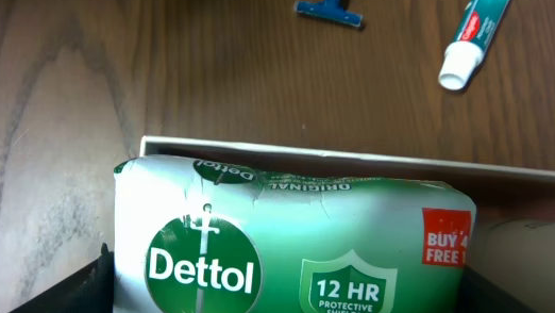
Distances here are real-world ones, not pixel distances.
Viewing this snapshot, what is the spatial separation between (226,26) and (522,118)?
20.0 centimetres

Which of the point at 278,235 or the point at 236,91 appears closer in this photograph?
the point at 278,235

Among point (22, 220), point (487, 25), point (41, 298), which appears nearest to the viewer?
point (41, 298)

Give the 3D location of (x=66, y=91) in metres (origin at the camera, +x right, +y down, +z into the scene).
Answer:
(-0.122, -0.038, 0.199)

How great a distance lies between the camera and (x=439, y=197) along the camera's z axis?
0.255 ft

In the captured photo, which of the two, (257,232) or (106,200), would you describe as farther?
(106,200)

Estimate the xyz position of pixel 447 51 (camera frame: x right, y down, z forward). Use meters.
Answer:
(0.106, -0.065, 0.212)

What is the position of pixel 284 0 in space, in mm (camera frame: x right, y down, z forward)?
(5, -100, 222)

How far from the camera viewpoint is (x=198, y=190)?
78 millimetres

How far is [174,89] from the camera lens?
20.5cm

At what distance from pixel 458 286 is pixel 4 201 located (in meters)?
0.22

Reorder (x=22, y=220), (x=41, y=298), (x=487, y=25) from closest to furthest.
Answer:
(x=41, y=298)
(x=22, y=220)
(x=487, y=25)

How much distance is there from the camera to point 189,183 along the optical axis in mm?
79

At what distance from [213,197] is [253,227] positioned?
0.037ft

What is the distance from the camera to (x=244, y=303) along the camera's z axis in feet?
0.25

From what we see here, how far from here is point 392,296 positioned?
0.243ft

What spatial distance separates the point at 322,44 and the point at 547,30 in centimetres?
16.1

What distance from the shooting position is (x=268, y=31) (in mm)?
217

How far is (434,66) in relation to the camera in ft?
0.73

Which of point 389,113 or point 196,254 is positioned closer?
point 196,254

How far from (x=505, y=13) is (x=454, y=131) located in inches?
3.82

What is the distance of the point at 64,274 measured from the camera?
7.18 inches

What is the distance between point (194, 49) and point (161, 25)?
0.084 feet
